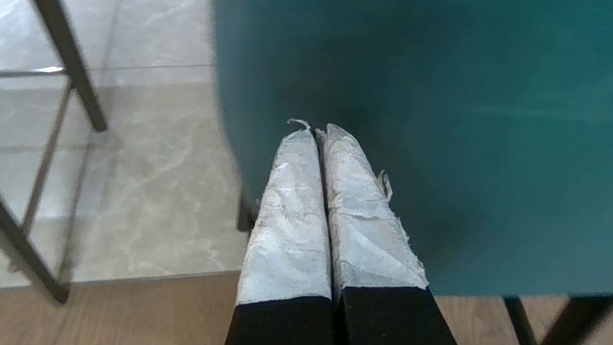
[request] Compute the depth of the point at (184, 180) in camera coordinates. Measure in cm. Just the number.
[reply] 97.2
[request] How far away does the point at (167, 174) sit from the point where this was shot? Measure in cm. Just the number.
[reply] 97.5
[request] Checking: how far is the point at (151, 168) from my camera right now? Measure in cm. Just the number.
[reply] 98.2
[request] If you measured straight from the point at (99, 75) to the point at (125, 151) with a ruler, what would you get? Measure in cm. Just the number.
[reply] 29.2
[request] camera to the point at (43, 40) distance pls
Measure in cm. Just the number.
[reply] 122.5
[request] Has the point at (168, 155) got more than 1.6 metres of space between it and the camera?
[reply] No.
